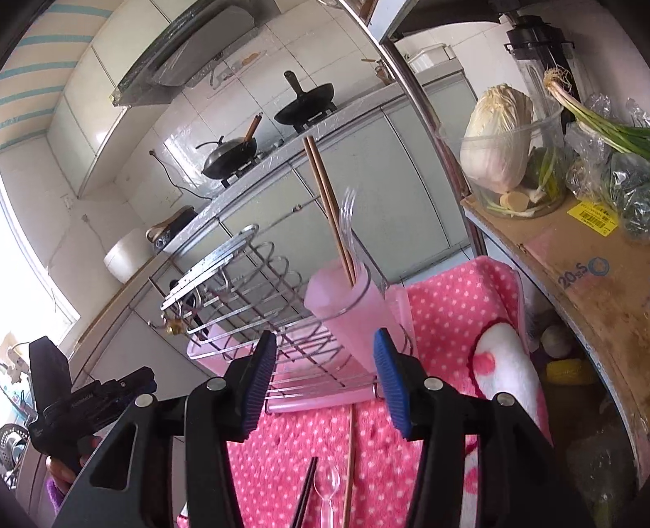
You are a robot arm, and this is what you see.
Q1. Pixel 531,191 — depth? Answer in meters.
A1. 0.287 m.

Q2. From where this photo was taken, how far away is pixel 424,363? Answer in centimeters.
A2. 28.2 cm.

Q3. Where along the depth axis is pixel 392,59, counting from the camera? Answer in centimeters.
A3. 34.1 cm.

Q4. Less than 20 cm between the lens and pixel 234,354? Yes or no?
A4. No.

